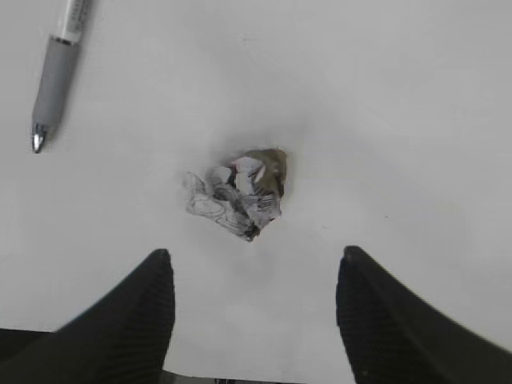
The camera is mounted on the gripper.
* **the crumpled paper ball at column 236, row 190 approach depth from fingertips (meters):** 0.064
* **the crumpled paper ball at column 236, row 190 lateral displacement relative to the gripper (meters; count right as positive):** -0.007
